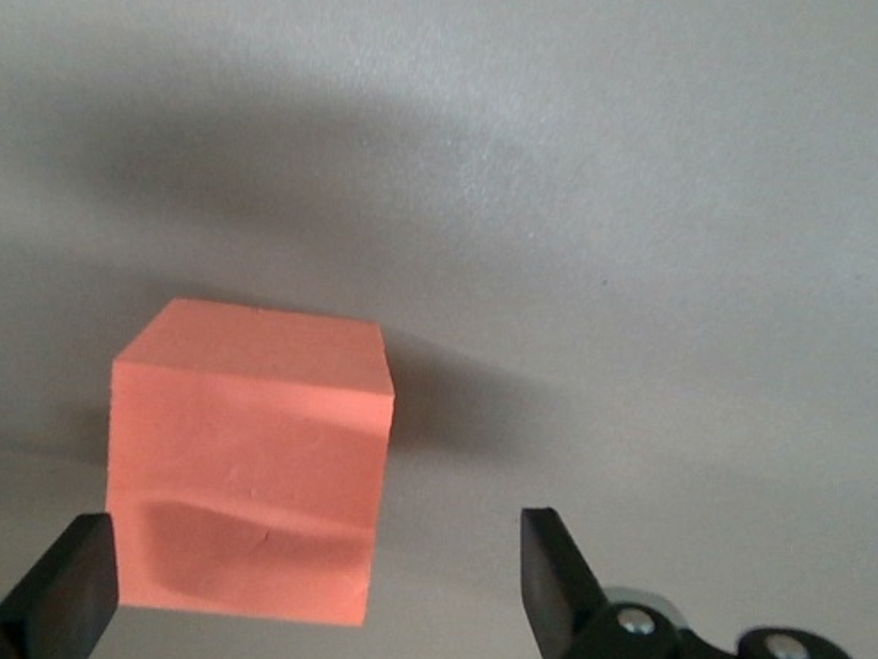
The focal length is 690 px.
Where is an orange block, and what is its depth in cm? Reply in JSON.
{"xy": [248, 439], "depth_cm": 15.2}
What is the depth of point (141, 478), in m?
0.152
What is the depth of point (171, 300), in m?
0.202
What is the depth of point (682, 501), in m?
0.223
